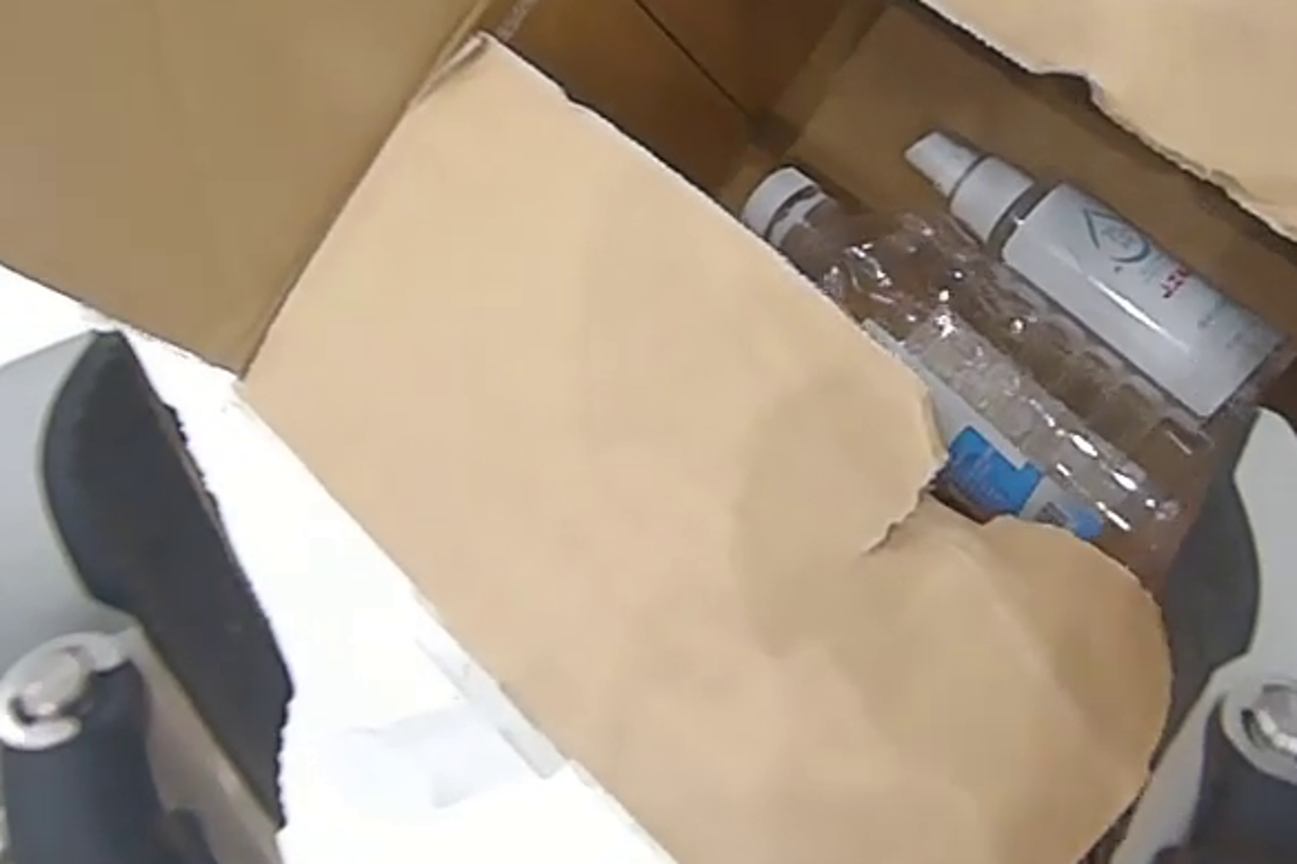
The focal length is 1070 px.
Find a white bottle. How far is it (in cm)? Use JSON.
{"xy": [1184, 323], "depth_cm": 32.9}
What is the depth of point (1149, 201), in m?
0.353
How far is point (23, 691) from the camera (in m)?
0.079
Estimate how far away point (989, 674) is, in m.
0.216
